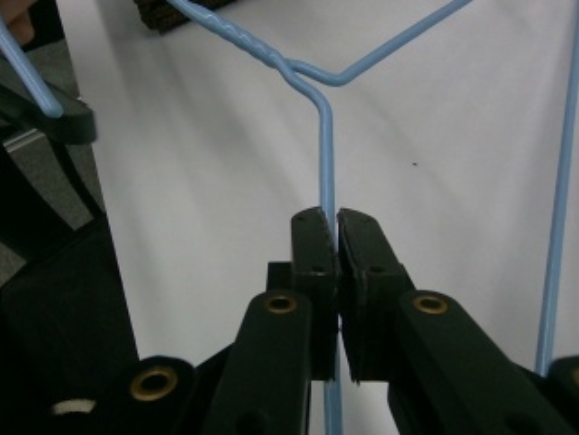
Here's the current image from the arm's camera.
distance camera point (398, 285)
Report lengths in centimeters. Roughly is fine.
That's 7 cm.
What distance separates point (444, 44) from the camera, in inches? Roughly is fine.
9 in or so.
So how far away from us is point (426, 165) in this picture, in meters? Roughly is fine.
Point (426, 165) sits about 0.19 m away.
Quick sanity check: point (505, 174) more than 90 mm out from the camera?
Yes
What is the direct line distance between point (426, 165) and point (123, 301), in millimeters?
roughly 236 mm
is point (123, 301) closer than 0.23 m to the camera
No
